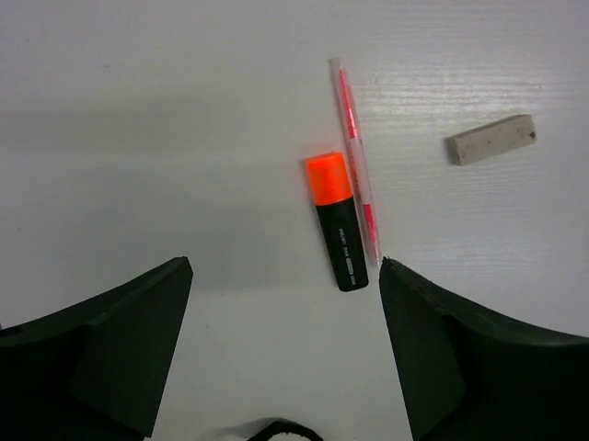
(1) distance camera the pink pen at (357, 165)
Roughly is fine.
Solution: 254 mm.
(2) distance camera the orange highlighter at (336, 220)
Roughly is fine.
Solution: 255 mm.
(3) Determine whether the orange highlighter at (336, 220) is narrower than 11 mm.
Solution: No.
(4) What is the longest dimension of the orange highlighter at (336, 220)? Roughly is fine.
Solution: 104 mm.
